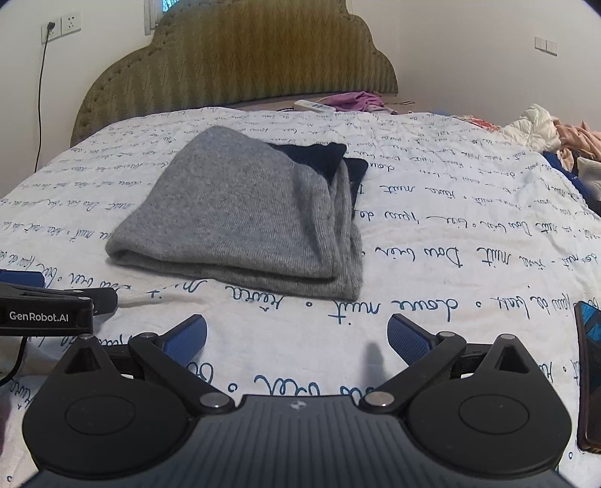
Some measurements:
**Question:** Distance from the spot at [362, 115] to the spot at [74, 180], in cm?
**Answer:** They're about 66.9 cm apart.

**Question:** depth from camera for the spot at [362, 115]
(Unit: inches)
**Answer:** Roughly 25.7 in.

